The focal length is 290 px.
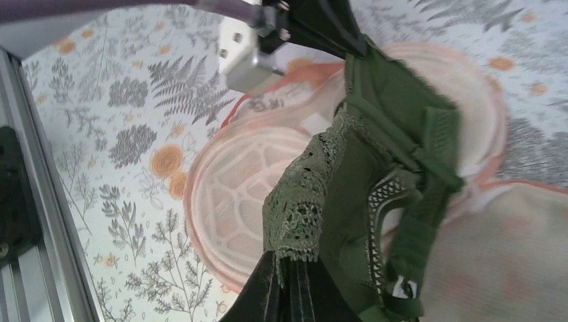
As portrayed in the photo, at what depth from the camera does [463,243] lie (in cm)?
24.3

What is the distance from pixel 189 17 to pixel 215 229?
34.7 centimetres

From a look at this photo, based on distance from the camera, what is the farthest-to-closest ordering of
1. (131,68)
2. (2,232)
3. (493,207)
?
(131,68) > (2,232) > (493,207)

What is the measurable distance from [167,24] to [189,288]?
15.55 inches

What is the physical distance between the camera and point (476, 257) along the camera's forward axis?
23.7 cm

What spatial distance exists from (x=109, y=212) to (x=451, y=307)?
13.53 inches

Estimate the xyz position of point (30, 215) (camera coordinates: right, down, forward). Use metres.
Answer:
(-0.286, 0.058, 0.319)

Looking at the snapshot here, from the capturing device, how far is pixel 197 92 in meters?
0.374

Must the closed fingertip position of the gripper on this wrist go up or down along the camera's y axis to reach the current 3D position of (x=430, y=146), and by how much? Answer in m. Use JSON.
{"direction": "up", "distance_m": 0.048}

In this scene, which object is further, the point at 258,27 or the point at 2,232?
the point at 2,232

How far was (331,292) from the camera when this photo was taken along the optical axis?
0.210 ft

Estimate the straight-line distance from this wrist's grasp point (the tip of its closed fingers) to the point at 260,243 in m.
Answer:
0.179

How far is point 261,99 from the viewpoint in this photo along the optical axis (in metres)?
0.352

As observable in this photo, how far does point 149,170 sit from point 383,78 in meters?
0.270

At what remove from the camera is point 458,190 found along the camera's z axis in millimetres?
242

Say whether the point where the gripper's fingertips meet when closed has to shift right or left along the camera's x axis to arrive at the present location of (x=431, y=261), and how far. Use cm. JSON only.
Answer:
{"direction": "right", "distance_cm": 12.1}

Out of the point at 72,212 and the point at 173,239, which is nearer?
the point at 173,239

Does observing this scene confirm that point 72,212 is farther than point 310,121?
Yes

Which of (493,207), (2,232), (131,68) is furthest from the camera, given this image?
(131,68)

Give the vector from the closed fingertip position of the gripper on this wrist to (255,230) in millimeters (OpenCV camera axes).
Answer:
(-31, 30, 181)

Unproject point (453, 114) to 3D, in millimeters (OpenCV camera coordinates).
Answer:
(148, -43, 251)

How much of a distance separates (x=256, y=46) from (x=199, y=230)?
17.7 centimetres

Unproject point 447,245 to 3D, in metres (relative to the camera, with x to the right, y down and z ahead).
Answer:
(0.138, 0.070, 0.243)

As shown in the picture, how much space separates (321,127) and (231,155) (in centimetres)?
9.8

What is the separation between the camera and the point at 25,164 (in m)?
0.365

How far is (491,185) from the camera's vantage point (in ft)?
0.856

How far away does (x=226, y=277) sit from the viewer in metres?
0.261
